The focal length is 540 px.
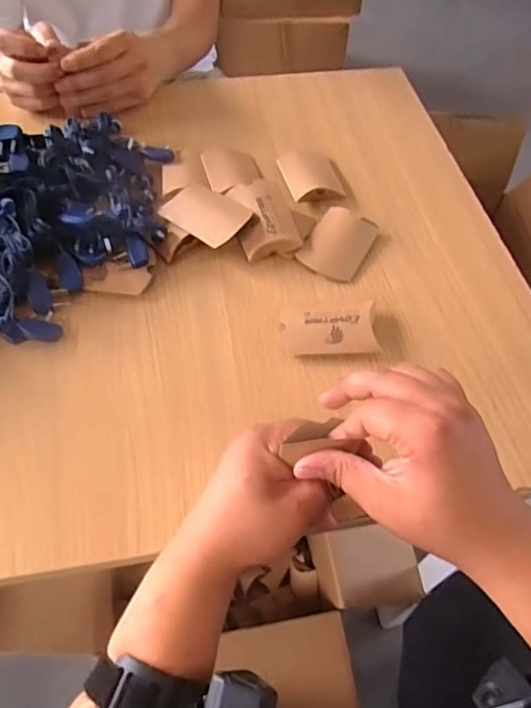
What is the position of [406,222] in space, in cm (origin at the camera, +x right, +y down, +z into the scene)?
(15.0, -14.0, 57.8)

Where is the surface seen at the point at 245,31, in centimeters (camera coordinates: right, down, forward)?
(-6.1, -100.2, 168.5)

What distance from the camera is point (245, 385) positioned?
18.00 inches

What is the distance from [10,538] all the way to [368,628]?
84.9 centimetres

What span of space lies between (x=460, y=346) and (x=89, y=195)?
1.311 ft

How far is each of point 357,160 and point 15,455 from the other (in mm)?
482

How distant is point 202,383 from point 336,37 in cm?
158.8

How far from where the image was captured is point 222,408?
443 millimetres

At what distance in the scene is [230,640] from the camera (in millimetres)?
683

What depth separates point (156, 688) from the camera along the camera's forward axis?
0.940ft

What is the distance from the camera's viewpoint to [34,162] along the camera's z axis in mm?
531

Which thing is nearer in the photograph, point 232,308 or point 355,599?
point 232,308

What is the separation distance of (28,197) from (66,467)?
0.26 meters

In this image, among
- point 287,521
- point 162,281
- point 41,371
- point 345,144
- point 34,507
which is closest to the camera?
point 287,521

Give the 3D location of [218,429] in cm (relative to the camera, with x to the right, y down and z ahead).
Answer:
(-3.7, 6.0, 43.1)

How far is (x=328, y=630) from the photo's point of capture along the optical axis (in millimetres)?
680

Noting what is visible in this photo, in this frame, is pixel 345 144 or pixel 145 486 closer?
pixel 145 486

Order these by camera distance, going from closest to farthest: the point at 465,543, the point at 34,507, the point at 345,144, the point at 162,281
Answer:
the point at 465,543, the point at 34,507, the point at 162,281, the point at 345,144

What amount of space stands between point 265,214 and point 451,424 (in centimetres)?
32.5

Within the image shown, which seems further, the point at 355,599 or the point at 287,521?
the point at 355,599

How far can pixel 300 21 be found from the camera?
1639 mm

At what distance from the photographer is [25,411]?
441mm

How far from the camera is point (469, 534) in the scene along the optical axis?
0.29 metres
